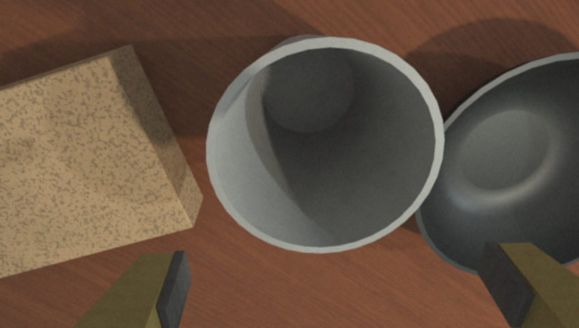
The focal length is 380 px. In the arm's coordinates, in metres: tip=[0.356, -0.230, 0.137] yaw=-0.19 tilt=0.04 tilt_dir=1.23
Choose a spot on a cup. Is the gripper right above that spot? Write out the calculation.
Cup: at (324, 144)
Where the gripper would land: (300, 85)
Gap right in the picture ~ 0.012 m
Gap up in the picture ~ -0.030 m
Picture right, in the arm's axes = (cos(yaw), sin(yaw)) = (cos(-0.19), sin(-0.19)) = (0.982, -0.189)
Picture up, in the arm's axes = (-sin(yaw), cos(yaw)) = (0.189, 0.982)
Move = gap right * picture right + gap up * picture up = 0.012 * (0.982, -0.189) + (-0.030) * (0.189, 0.982) = (0.006, -0.032) m
New position = tip + move = (0.356, -0.230) + (0.006, -0.032) = (0.362, -0.262) m
Length of the move = sqrt(0.006**2 + (-0.032)**2) = 0.033 m
Lined up (within 0.02 m)? 0.033 >= 0.02, so no
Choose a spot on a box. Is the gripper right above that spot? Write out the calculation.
Box: at (87, 164)
Where the gripper would land: (300, 85)
Gap right in the picture ~ -0.112 m
Gap up in the picture ~ -0.031 m
Picture right, in the arm's axes = (cos(yaw), sin(yaw)) = (cos(-0.19), sin(-0.19)) = (0.982, -0.189)
Picture up, in the arm's axes = (-sin(yaw), cos(yaw)) = (0.189, 0.982)
Move = gap right * picture right + gap up * picture up = -0.112 * (0.982, -0.189) + (-0.031) * (0.189, 0.982) = (-0.116, -0.009) m
New position = tip + move = (0.356, -0.230) + (-0.116, -0.009) = (0.240, -0.239) m
Length of the move = sqrt((-0.116)**2 + (-0.009)**2) = 0.116 m
Lined up (within 0.02 m)? 0.116 >= 0.02, so no
